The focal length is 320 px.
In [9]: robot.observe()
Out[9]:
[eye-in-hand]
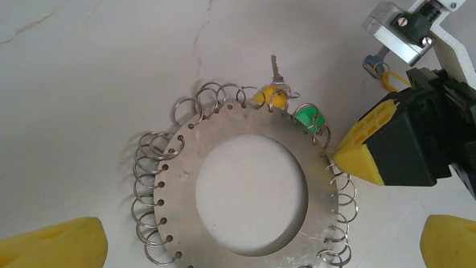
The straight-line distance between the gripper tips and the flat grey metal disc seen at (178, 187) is 12.9 centimetres.
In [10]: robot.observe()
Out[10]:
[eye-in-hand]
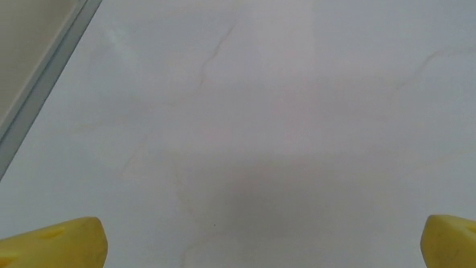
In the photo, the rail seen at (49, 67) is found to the left of the gripper.
